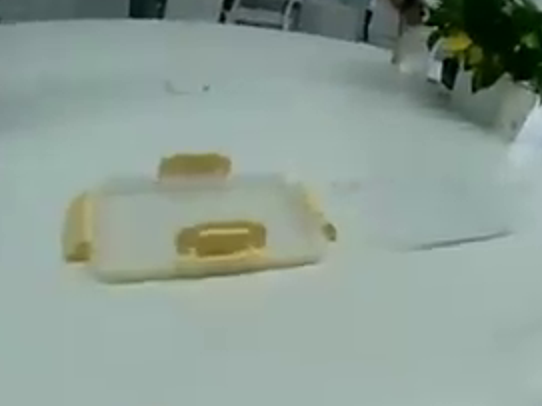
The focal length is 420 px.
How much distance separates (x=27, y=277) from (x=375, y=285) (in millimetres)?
245

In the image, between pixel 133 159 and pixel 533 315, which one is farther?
pixel 133 159

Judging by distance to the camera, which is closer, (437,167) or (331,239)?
(331,239)

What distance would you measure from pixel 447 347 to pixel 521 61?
68.6cm

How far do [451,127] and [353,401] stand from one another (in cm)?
61.5

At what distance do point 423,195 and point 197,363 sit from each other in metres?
0.32

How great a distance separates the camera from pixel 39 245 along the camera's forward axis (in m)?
0.27

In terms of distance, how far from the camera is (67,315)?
0.739 ft

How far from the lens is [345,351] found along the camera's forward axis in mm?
241

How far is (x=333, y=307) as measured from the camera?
0.895 feet

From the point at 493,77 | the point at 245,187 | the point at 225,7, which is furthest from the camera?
the point at 225,7

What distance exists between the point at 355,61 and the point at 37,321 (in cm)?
97.7

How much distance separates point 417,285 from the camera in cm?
30.6

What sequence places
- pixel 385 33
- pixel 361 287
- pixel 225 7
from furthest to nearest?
pixel 225 7, pixel 385 33, pixel 361 287

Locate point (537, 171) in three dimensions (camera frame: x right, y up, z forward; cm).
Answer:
(45.3, 6.2, 62.4)

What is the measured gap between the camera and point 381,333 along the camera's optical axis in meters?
0.26

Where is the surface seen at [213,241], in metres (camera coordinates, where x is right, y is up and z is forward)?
(-0.037, -0.024, 0.269)

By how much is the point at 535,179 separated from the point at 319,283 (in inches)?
19.47

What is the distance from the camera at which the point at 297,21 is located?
9.883 ft

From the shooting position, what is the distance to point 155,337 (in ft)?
0.74

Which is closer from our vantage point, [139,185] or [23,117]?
[139,185]

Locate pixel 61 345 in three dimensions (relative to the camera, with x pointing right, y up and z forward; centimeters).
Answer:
(-12.2, -7.5, 20.8)

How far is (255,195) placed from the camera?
0.37m
